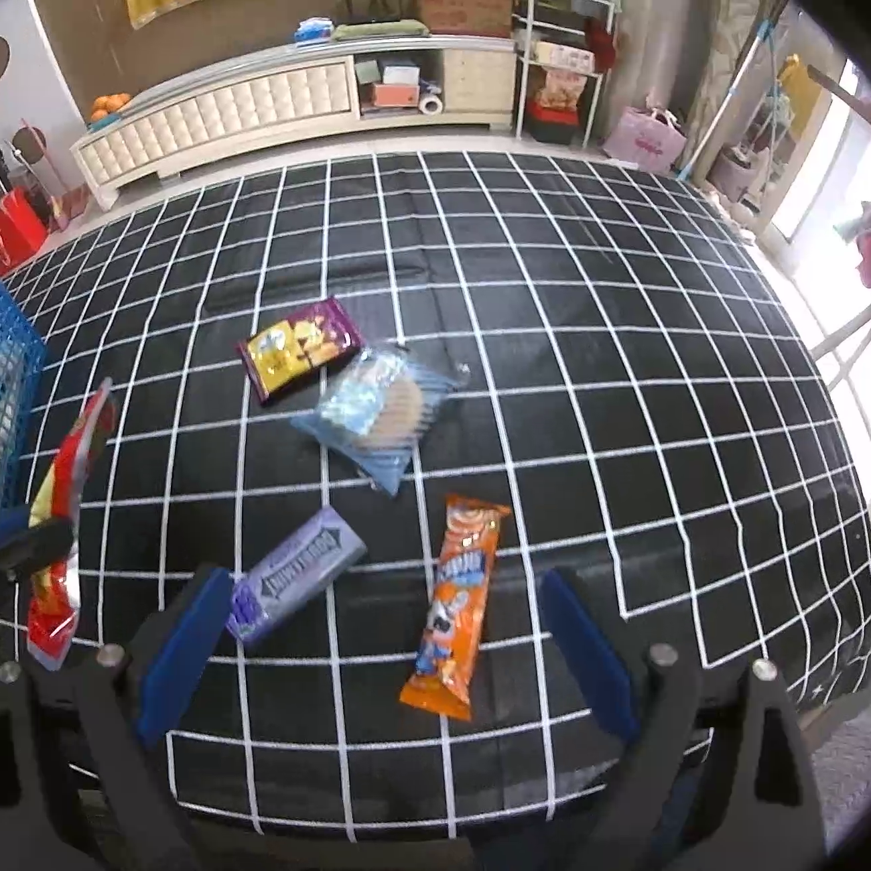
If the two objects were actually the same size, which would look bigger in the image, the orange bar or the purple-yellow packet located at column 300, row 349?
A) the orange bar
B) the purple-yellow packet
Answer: A) the orange bar
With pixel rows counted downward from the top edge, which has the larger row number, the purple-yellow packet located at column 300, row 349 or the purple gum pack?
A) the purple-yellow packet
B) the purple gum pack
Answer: B) the purple gum pack
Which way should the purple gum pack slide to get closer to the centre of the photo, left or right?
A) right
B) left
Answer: A) right
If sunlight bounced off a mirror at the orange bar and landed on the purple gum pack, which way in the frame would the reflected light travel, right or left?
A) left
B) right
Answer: A) left
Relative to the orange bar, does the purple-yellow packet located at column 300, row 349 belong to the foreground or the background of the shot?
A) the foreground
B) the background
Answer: B) the background
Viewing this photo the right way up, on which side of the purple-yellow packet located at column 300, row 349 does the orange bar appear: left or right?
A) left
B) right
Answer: B) right
